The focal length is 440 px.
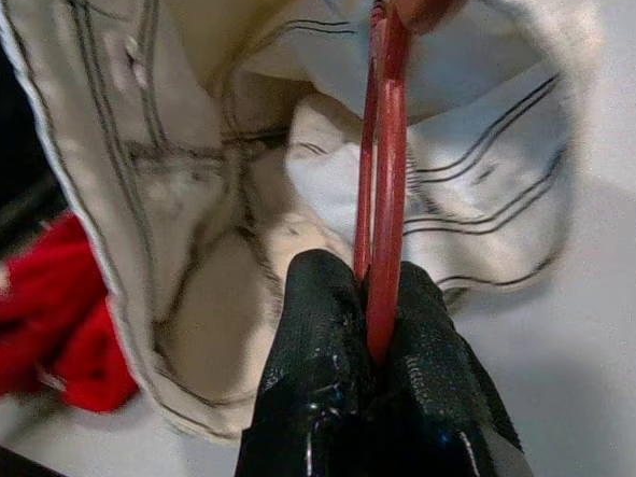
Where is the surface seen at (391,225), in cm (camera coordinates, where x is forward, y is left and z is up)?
(6.2, -1.0, 0.2)

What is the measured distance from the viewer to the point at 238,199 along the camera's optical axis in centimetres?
27.0

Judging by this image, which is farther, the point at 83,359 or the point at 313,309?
the point at 83,359

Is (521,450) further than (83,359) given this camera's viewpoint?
No

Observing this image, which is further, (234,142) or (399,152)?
(234,142)

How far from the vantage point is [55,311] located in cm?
31.6

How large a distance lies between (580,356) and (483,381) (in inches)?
5.78

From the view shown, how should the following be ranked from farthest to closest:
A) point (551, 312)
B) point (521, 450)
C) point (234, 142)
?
point (234, 142) > point (551, 312) > point (521, 450)

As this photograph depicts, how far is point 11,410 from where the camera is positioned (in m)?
0.362

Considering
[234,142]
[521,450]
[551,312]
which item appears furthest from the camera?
[234,142]

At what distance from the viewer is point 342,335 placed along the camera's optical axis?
0.063 m

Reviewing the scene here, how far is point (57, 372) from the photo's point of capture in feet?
1.085

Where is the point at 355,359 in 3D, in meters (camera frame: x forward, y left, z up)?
(0.061, -0.005, -0.017)

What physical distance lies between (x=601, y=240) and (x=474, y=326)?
7.6 cm

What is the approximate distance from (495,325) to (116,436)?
0.244m

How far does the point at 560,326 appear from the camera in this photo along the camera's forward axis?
0.193 metres

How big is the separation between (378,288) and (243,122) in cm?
23.3

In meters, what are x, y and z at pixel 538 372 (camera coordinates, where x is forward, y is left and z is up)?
(0.184, -0.094, -0.057)

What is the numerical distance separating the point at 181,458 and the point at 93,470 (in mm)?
78

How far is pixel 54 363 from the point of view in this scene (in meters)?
0.334

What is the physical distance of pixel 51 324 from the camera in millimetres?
317

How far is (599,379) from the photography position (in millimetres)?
171

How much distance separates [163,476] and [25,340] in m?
0.157
